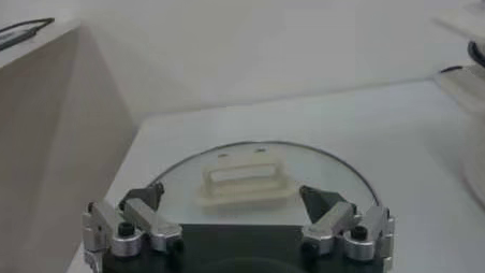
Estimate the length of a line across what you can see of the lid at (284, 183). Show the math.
Physical span ≈ 26.7 cm
Edge pixels: (155, 181), (369, 185)
Apparent span = √((369 − 155)² + (185 − 181)²) = 214 px
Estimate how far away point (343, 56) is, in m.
0.610
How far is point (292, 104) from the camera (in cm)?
60.8
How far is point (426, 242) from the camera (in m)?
0.323
